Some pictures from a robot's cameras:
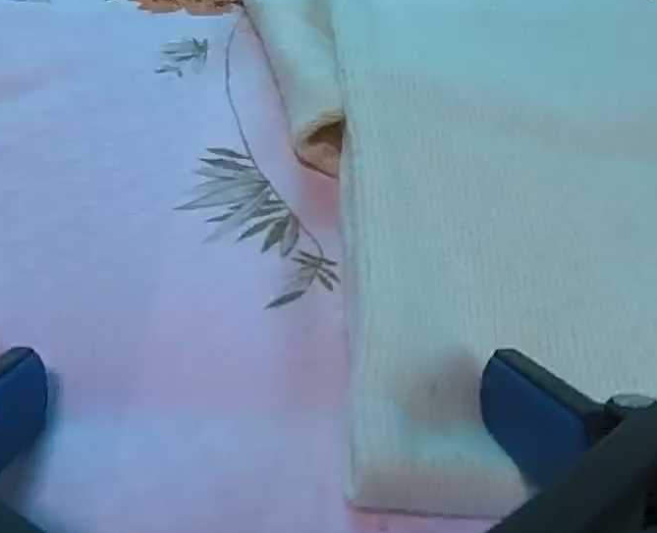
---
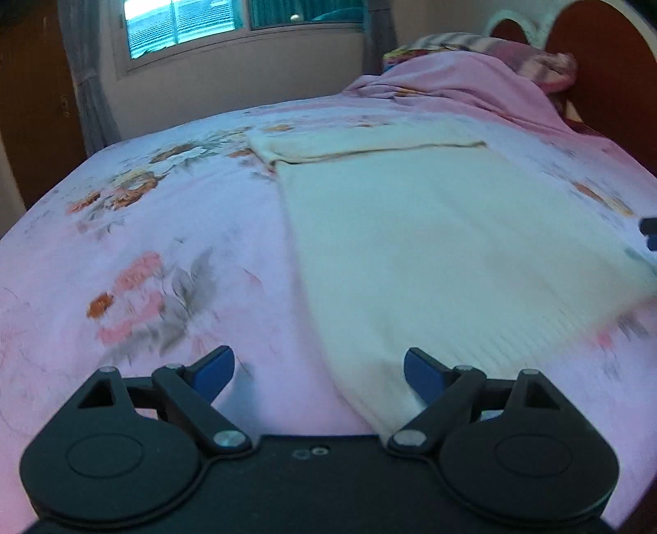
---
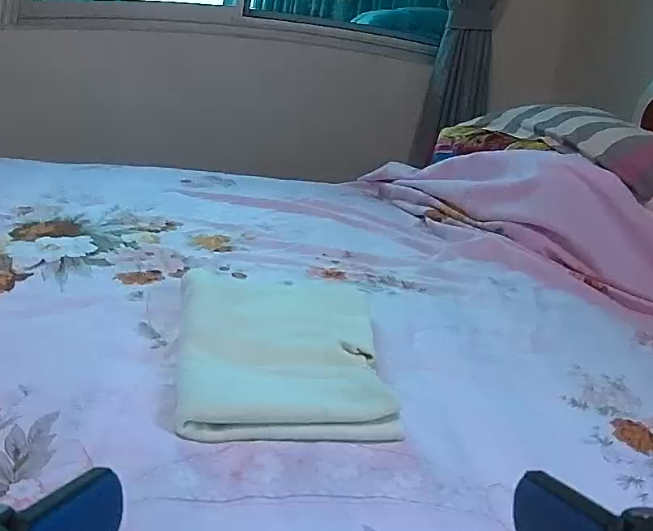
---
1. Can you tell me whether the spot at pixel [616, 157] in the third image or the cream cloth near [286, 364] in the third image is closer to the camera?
The cream cloth near [286, 364] in the third image
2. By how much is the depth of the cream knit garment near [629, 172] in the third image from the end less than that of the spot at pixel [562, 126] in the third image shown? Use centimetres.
99.5 cm
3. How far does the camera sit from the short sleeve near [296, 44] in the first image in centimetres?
Approx. 23.6 cm
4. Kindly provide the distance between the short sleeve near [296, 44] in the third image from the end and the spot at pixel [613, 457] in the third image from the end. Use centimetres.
Approx. 18.5 cm
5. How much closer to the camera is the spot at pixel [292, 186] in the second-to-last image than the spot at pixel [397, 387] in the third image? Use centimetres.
19.6 cm
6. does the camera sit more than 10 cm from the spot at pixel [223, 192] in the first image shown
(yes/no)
Yes
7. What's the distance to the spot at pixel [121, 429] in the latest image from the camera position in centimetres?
Approx. 42.1 cm
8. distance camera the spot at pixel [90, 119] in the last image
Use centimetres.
Approx. 197.8 cm
